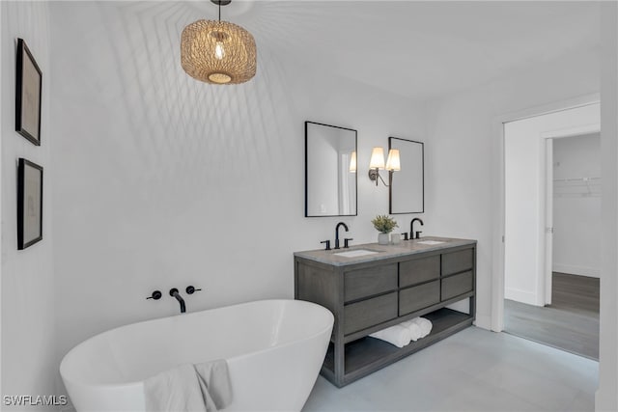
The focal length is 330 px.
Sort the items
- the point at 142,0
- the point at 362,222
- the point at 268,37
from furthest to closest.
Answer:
the point at 362,222 > the point at 268,37 > the point at 142,0

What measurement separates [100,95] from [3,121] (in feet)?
3.42

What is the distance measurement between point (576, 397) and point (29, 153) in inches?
138

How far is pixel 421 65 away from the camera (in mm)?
2975

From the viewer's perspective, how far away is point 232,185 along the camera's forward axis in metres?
2.52

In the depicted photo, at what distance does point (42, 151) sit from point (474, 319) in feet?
12.9

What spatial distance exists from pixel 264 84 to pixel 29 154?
1704 mm

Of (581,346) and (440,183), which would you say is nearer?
(581,346)

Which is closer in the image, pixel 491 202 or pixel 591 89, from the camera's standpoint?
pixel 591 89

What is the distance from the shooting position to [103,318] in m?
2.04

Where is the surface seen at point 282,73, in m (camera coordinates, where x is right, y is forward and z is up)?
(-0.23, 2.79, 1.13)

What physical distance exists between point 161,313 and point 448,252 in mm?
2616

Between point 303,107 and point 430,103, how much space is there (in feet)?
6.14

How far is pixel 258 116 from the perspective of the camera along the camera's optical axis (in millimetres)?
2650

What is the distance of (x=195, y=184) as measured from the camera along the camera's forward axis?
235 cm

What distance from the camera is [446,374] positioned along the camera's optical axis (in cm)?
250

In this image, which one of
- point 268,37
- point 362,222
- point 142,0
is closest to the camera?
point 142,0

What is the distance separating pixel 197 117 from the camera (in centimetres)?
236

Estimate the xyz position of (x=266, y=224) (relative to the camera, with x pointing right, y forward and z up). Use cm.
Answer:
(-35, 269, -15)

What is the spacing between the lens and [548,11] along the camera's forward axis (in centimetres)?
220

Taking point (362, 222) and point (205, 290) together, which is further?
point (362, 222)

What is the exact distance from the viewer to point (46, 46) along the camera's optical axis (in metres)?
1.80

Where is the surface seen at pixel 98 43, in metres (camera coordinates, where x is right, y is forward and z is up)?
(-1.31, 2.02, 1.01)
